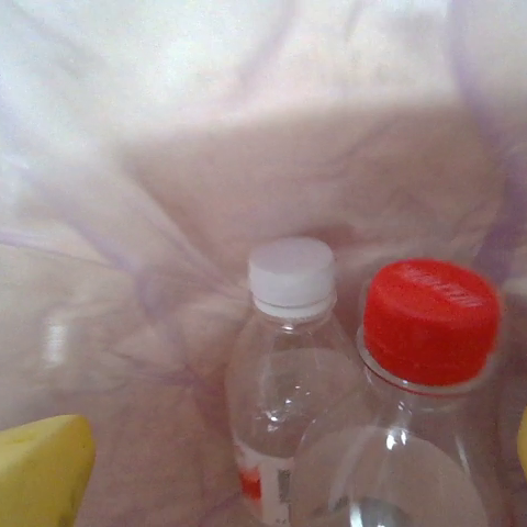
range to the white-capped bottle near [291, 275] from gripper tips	62 mm
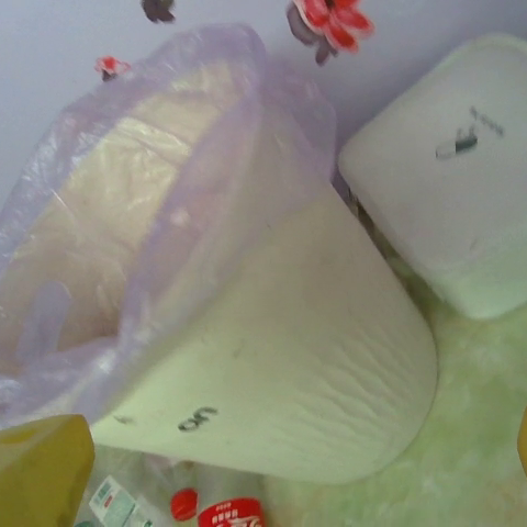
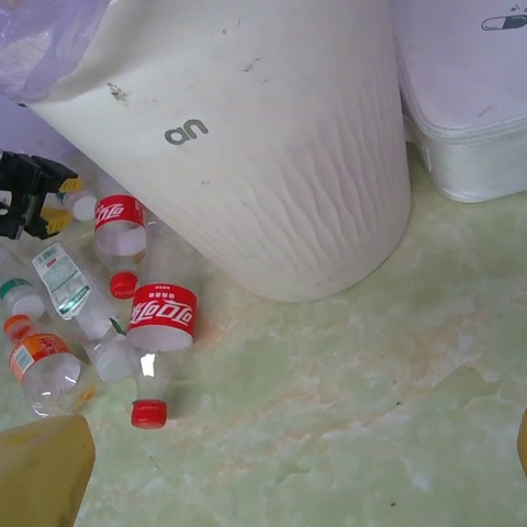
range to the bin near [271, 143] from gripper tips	179 mm
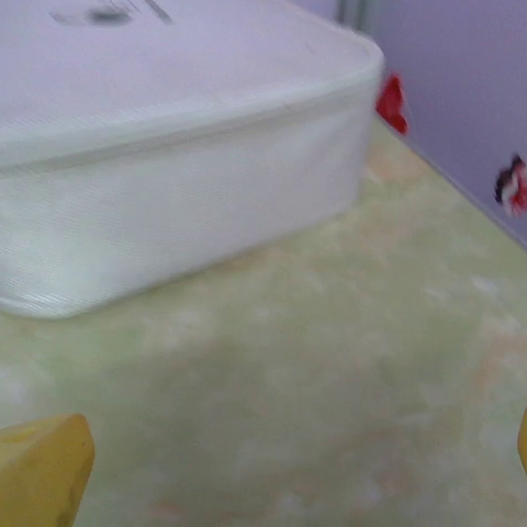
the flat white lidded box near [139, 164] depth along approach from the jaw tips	102 mm
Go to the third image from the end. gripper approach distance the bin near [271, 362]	108 mm
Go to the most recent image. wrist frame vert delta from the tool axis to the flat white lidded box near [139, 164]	37 mm up
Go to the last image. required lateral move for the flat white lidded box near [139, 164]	left
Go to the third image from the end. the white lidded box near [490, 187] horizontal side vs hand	right
